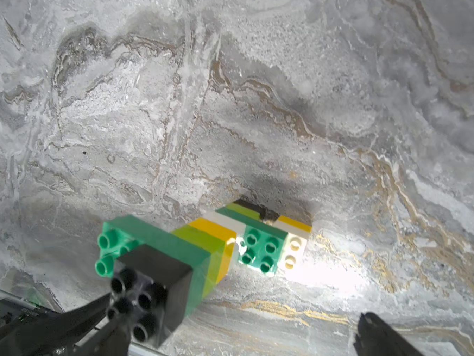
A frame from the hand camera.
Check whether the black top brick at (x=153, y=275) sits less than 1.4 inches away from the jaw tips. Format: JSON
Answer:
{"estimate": false}
